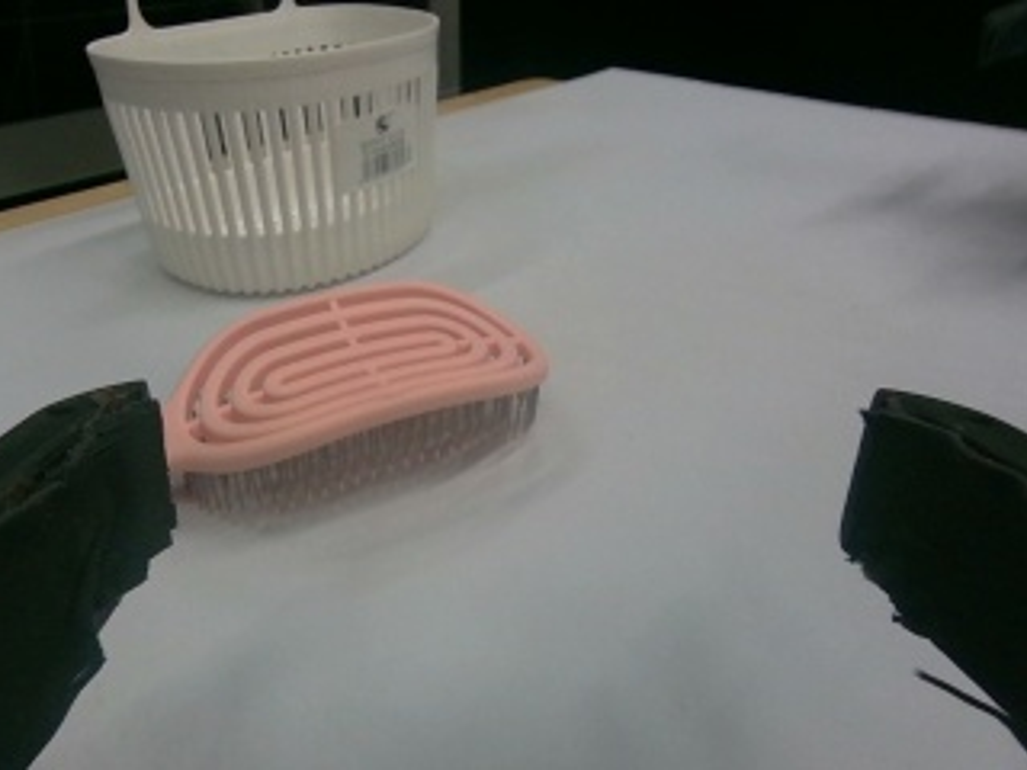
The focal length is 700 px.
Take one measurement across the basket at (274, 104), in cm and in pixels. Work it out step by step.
Actual size ≈ 13.7 cm
Edges: (120, 147), (431, 147)
Size in pixels = 431 − 120 = 311 px
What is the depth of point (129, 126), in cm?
28.4
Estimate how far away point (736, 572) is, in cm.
18.4
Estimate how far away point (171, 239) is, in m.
0.31
